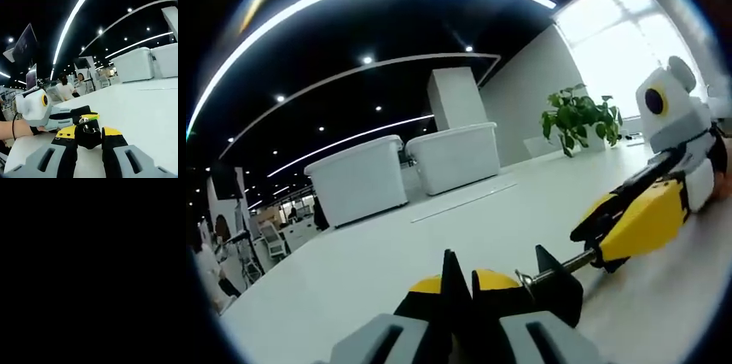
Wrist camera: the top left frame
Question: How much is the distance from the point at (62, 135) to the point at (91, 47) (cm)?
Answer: roughly 486.1 cm

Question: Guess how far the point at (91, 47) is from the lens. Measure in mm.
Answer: Approximately 4224 mm.

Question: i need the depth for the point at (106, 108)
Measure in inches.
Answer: About 10.6 in from the camera.

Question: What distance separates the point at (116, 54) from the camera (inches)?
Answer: 181.1 in from the camera.

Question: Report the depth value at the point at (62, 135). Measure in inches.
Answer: It's 3.0 in away.

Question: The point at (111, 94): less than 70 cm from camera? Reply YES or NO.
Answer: YES

